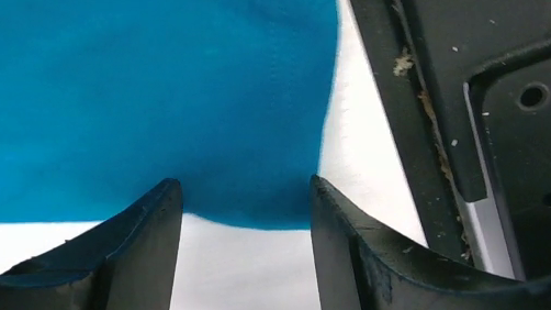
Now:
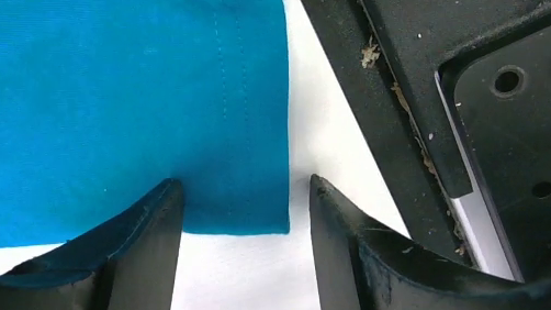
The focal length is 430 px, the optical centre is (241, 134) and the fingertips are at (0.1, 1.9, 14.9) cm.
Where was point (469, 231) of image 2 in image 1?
[479, 234]
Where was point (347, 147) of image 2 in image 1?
[375, 150]
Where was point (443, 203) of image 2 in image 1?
[455, 209]
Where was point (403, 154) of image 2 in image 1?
[423, 159]
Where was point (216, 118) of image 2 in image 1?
[259, 118]
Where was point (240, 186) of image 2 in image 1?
[269, 183]
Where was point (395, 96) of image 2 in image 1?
[421, 104]
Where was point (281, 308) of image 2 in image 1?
[287, 300]
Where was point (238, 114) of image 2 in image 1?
[280, 117]
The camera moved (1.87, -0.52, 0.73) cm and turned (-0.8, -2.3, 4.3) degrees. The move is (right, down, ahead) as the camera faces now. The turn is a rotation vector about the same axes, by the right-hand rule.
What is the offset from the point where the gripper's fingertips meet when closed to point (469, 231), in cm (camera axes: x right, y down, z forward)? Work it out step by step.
Match in image 1: (479, 234)
Lens distortion: small
Corrected for the turn = (479, 234) rotated by (0.8, 2.3, -4.3) degrees = (508, 211)
Shift in x = 508 - 469 = 39 px
Pixels from centre = 508 - 241 = 267 px
Depth = (focal length × move right - pixels from centre × move ahead) / shift = (430 × 1.87 - 267 × 0.73) / 39 = (804.1 - 194.91) / 39 = 609.19 / 39 = 15.6 cm
Right of the camera = (x - centre x) × depth / focal length = (469 - 241) × 15.6 / 430 = 8.3 cm
Down from the camera = (y - centre y) × depth / focal length = (231 - 134) × 15.6 / 430 = 3.5 cm
From the fingertips = (right, down, depth) - fingertips = (8.3, 3.5, 15.6) - (0.1, 1.9, 14.9) = (8.2, 1.6, 0.7) cm
Between the fingers? no
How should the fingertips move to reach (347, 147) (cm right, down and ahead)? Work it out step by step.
Match in image 1: (375, 150)
Lens distortion: small
Corrected for the turn = (375, 150) rotated by (0.8, 2.3, -4.3) degrees = (395, 133)
Shift in x = 395 - 347 = 48 px
Pixels from centre = 395 - 241 = 154 px
Depth = (focal length × move right - pixels from centre × move ahead) / shift = (430 × 1.87 - 154 × 0.73) / 48 = (804.1 - 112.42) / 48 = 691.68 / 48 = 14.4 cm
Right of the camera = (x - centre x) × depth / focal length = (347 - 241) × 14.4 / 430 = 3.5 cm
Down from the camera = (y - centre y) × depth / focal length = (147 - 134) × 14.4 / 430 = 0.4 cm
From the fingertips = (right, down, depth) - fingertips = (3.5, 0.4, 14.4) - (0.1, 1.9, 14.9) = (3.4, -1.5, -0.5) cm
Between the fingers? maybe
